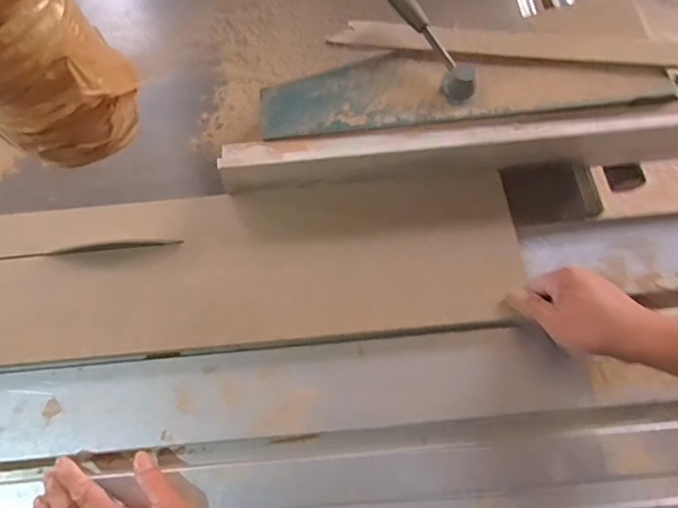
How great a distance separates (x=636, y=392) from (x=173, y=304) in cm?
48.1

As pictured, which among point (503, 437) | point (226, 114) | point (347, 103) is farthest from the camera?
point (226, 114)

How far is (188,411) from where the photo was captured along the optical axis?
509 millimetres

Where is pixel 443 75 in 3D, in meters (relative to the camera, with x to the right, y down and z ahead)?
(0.118, -0.207, 0.582)

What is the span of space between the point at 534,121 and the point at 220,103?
1.253 feet

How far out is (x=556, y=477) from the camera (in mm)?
510

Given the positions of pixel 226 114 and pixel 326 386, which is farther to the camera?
pixel 226 114

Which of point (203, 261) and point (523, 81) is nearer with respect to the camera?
point (203, 261)

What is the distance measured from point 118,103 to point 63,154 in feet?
0.194

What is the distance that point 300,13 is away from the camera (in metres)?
0.686

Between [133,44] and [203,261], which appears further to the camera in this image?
[133,44]

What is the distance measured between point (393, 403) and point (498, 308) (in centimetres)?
14.6

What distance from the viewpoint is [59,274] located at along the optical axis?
21.15 inches

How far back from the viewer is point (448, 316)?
54.2 cm

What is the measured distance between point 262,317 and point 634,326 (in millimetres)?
345

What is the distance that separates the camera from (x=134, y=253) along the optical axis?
0.546 m

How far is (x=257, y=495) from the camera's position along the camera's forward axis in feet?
1.612

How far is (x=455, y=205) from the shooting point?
0.565m

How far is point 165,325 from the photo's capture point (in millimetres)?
531

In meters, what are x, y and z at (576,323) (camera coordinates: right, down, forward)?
(0.215, 0.063, 0.482)

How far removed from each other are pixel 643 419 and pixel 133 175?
61.0cm

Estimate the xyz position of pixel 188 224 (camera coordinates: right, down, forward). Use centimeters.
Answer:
(-16.9, -3.3, 55.3)

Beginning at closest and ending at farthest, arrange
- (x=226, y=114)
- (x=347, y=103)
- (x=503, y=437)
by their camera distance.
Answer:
(x=503, y=437) < (x=347, y=103) < (x=226, y=114)
